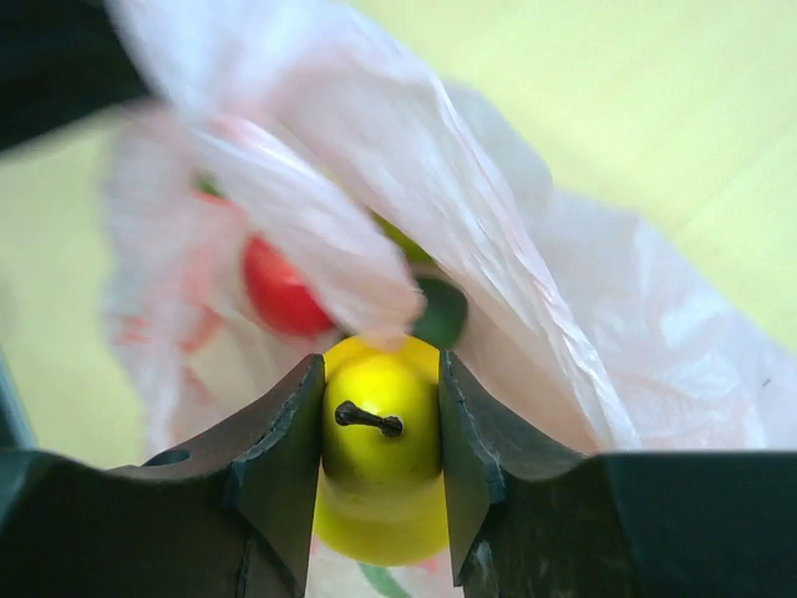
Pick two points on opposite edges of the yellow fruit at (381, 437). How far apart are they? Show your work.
Real size ~ 6.0 cm
Edge pixels: (381, 349), (381, 566)
Size in the image = 566 - 349 = 217 px
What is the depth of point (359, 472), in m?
0.123
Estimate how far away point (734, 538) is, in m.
0.030
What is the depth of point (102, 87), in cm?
15.2
